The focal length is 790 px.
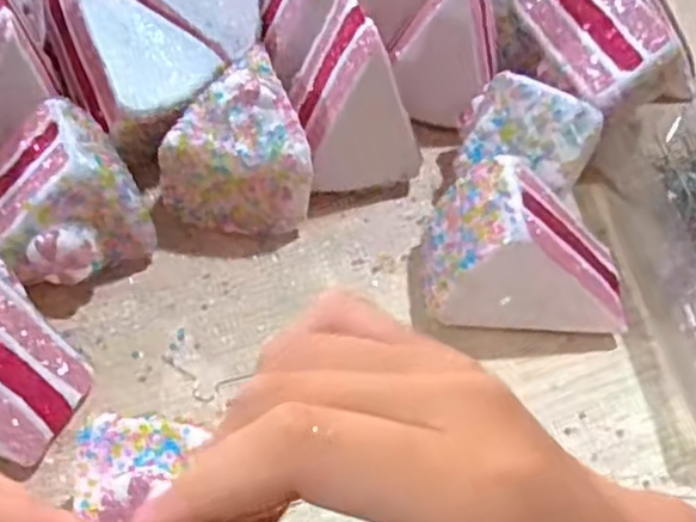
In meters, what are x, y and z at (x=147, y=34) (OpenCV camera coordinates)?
(-0.094, -0.105, 0.364)

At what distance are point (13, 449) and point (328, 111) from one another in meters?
0.194

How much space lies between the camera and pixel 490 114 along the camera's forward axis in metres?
0.378

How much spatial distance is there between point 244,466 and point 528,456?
0.193 ft

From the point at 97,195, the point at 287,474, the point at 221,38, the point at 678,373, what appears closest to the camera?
the point at 287,474

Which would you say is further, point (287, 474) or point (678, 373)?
point (678, 373)

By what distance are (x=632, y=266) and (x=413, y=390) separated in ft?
0.810

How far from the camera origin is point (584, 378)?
343 millimetres

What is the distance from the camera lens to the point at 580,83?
40.7 centimetres

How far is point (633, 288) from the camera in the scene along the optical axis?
1.244 ft

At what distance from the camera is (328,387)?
0.173m

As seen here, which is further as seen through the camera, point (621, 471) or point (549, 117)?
point (549, 117)

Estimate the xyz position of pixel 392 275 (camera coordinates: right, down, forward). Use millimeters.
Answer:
(20, 7, 369)

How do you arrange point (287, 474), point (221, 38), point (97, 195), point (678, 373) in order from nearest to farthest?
1. point (287, 474)
2. point (97, 195)
3. point (678, 373)
4. point (221, 38)

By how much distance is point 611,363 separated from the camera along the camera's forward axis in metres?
0.349

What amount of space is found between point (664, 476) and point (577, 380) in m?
0.050

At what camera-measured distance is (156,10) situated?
1.220 feet

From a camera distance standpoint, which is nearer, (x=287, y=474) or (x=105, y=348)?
(x=287, y=474)

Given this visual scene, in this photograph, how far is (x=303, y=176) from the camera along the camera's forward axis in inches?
13.58

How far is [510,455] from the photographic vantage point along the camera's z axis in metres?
0.160

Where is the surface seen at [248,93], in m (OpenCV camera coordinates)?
(-0.044, -0.073, 0.345)

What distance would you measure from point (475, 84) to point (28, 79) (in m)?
0.217

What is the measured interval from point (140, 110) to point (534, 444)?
24.7cm
